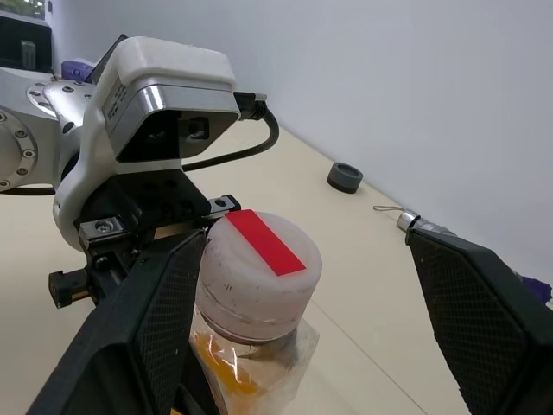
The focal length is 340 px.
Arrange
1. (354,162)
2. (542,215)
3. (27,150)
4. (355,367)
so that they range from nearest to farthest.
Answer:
(27,150), (355,367), (542,215), (354,162)

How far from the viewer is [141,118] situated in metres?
0.111

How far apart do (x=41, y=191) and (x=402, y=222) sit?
519 millimetres

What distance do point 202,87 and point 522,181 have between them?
59.7cm

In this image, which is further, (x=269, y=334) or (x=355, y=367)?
(x=355, y=367)

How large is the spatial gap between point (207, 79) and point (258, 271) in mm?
72

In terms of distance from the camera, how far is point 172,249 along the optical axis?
80 mm

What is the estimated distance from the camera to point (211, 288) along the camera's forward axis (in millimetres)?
117

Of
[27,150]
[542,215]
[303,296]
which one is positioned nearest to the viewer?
[303,296]

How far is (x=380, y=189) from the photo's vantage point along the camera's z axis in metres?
0.703

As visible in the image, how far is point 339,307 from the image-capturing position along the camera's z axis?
37.4cm

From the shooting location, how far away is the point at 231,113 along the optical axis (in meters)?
0.132

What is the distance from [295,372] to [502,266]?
92 millimetres

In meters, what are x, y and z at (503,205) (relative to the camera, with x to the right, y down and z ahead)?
(0.385, -0.005, 0.561)

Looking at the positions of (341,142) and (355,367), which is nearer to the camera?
(355,367)

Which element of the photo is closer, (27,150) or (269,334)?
(269,334)

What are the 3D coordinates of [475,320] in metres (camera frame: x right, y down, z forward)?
(0.042, 0.023, 0.070)

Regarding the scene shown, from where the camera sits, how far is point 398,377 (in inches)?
12.40

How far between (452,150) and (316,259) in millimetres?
582

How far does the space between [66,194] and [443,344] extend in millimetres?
158

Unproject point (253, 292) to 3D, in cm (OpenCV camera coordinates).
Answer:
(-0.6, 2.7, 10.9)

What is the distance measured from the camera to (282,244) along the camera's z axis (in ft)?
0.417

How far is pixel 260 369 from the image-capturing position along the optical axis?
12.2cm
